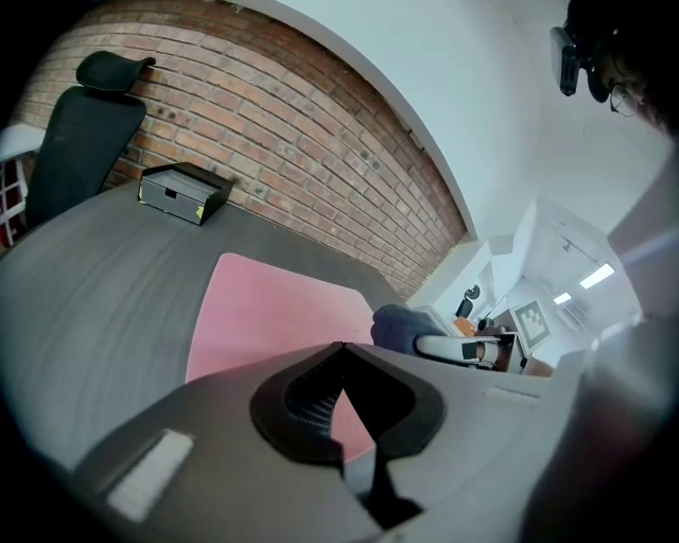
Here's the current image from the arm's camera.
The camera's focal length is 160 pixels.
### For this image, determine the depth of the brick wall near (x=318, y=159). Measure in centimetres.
55.3 centimeters

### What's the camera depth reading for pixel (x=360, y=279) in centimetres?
68.7 centimeters

